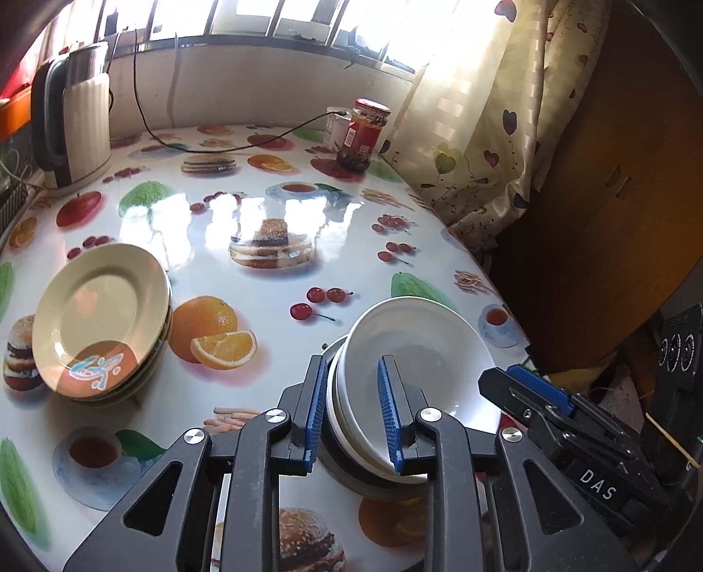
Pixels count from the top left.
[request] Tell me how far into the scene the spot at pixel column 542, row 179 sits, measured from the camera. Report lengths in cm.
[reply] 75 cm.
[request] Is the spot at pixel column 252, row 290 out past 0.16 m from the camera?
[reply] Yep.
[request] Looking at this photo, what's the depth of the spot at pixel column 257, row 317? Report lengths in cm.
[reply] 23 cm.
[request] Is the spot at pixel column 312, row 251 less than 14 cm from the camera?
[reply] Nope.
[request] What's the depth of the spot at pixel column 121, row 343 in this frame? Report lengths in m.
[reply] 0.14 m.
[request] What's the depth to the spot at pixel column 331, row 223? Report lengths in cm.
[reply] 34 cm.
